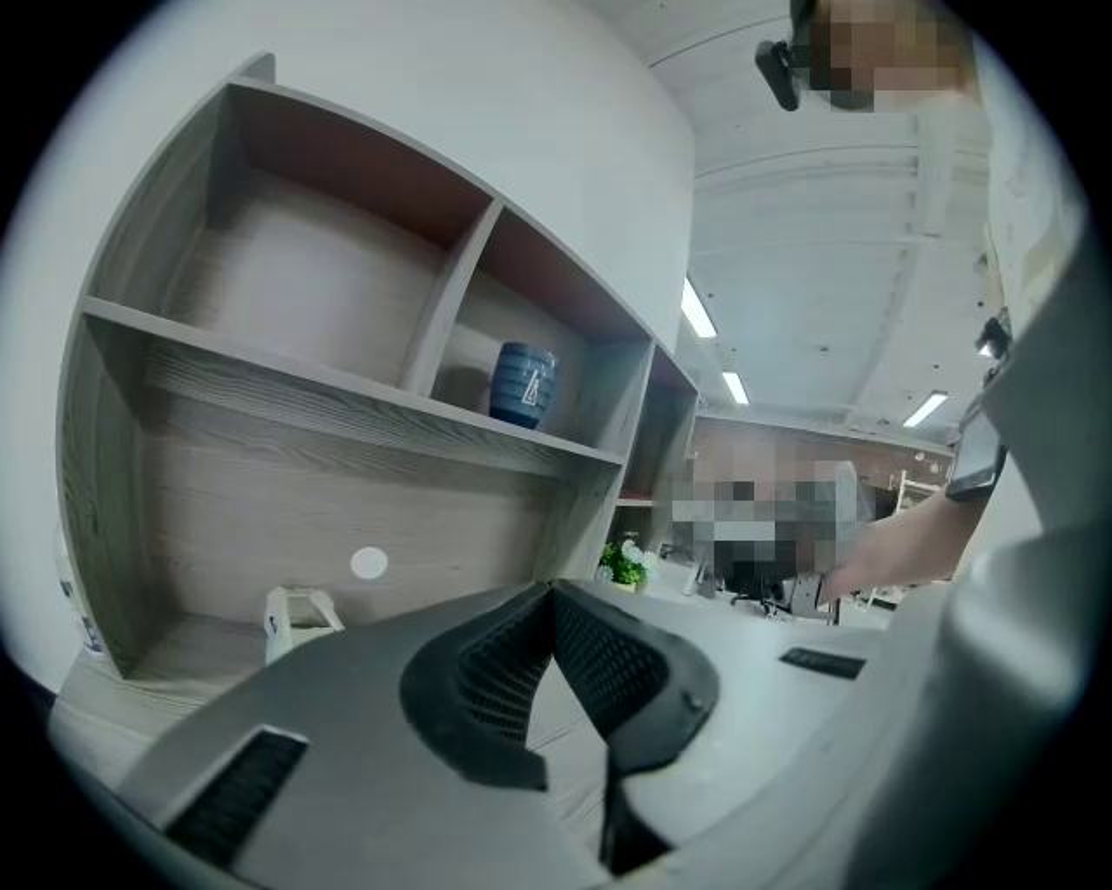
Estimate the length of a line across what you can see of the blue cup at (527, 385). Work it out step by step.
Actual span ≈ 7.5 cm
Edges: (492, 376), (552, 393)
Span in pixels = √((552 - 492)² + (393 - 376)²) = 62 px
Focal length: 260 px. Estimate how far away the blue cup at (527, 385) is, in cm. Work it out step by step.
Depth = focal length · actual span / span in pixels = 260 · 7.5 / 62 = 31.5 cm
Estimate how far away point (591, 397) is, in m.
0.483
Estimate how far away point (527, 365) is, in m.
0.295
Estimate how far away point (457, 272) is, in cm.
20.1
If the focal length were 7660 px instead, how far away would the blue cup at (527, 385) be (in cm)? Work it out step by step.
Depth = focal length · actual span / span in pixels = 7660 · 7.5 / 62 = 926.6 cm
